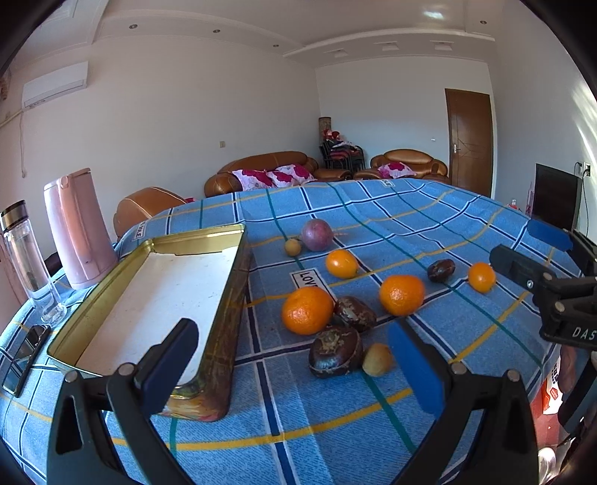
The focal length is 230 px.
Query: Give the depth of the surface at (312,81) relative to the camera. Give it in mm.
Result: 3645
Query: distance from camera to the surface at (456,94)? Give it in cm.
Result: 241.7
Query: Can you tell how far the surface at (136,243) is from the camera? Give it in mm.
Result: 416
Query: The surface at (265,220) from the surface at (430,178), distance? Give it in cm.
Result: 335.6
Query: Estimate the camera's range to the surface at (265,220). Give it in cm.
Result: 45.5
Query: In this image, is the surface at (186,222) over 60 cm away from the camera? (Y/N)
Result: N
